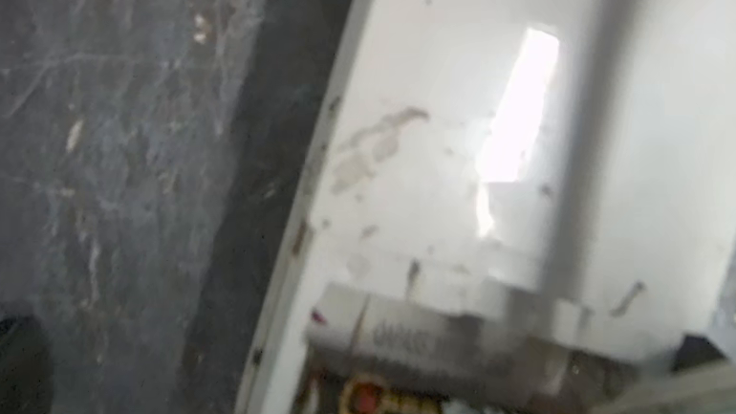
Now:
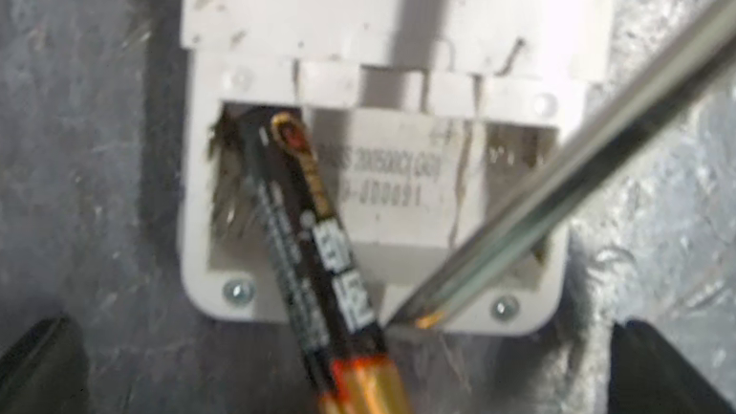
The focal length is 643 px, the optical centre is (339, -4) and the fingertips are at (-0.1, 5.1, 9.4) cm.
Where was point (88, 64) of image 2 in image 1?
[211, 213]
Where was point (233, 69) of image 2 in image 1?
[351, 255]
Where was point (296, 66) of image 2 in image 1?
[416, 267]
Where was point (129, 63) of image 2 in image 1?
[250, 218]
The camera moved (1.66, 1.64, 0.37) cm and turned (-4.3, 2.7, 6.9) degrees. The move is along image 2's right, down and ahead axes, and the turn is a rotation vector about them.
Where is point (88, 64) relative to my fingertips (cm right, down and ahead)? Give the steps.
Same point in image 1: (211, 213)
Lens distortion: small
Corrected for the turn = (211, 213) rotated by (4.3, -2.7, -6.9) degrees = (206, 178)
Shift in x = 206 - 88 = 118 px
Pixels from centre = 206 - 339 = -133 px
Depth = (focal length × move right - pixels from centre × move ahead) / shift = (643 × 1.66 - (-133) × 0.37) / 118 = (1067.38 - (-49.21)) / 118 = 1116.59 / 118 = 9.5 cm
Right of the camera = (x - centre x) × depth / focal length = (88 - 339) × 9.5 / 643 = -3.7 cm
Down from the camera = (y - centre y) × depth / focal length = (64 - (-4)) × 9.5 / 643 = 1.0 cm
Offset = (right, down, depth) - fingertips = (-3.7, 1.0, 9.5) - (-0.1, 5.1, 9.4) = (-3.6, -4.1, 0.1) cm
Between the fingers? no
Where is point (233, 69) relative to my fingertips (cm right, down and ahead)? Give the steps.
Same point in image 1: (351, 255)
Lens distortion: small, but non-square pixels can throw off triangulation
Depth by eye ≈ 8.1 cm
Right of the camera = (x - centre x) × depth / focal length = (233 - 339) × 8.1 / 643 = -1.3 cm
Down from the camera = (y - centre y) × depth / focal length = (69 - (-4)) × 8.1 / 643 = 0.9 cm
Offset = (right, down, depth) - fingertips = (-1.3, 0.9, 8.1) - (-0.1, 5.1, 9.4) = (-1.2, -4.2, -1.3) cm
Between the fingers? no
